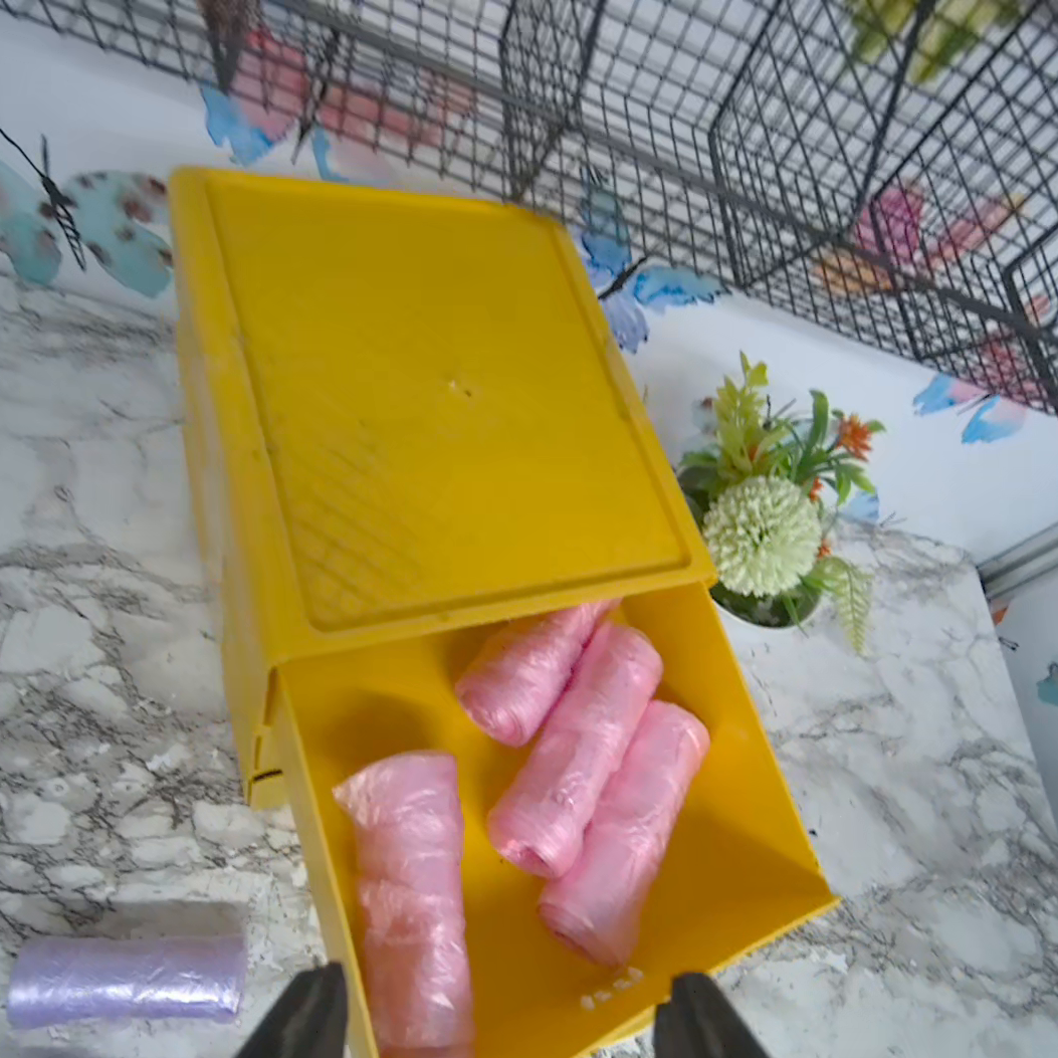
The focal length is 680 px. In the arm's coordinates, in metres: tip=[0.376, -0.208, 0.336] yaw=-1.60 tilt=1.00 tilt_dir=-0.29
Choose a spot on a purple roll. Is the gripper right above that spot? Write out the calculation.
Purple roll: at (79, 977)
Where the gripper would land: (273, 991)
Error right in the picture ≈ -0.090 m
Error up in the picture ≈ 0.006 m
Picture right, in the arm's axes = (cos(yaw), sin(yaw)) = (cos(-1.60), sin(-1.60)) = (-0.029, -1.000)
Picture up, in the arm's axes = (-sin(yaw), cos(yaw)) = (1.000, -0.029)
Move = error right × picture right + error up × picture up = -0.090 × (-0.029, -1.000) + 0.006 × (1.000, -0.029) = (0.009, 0.090) m
Target = tip + move = (0.376, -0.208) + (0.009, 0.090) = (0.385, -0.118) m
Distance to move = √(0.009² + 0.090²) = 0.090 m
Lined up (within 0.02 m)? 0.090 ≥ 0.02, so no
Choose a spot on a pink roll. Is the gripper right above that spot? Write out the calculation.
Pink roll: at (535, 826)
Where the gripper would land: (273, 991)
Error right in the picture ≈ 0.070 m
Error up in the picture ≈ 0.052 m
Picture right, in the arm's axes = (cos(yaw), sin(yaw)) = (cos(-1.60), sin(-1.60)) = (-0.029, -1.000)
Picture up, in the arm's axes = (-sin(yaw), cos(yaw)) = (1.000, -0.029)
Move = error right × picture right + error up × picture up = 0.070 × (-0.029, -1.000) + 0.052 × (1.000, -0.029) = (0.050, -0.072) m
Target = tip + move = (0.376, -0.208) + (0.050, -0.072) = (0.426, -0.280) m
Distance to move = √(0.050² + (-0.072)²) = 0.088 m
Lined up (within 0.02 m)? 0.088 ≥ 0.02, so no
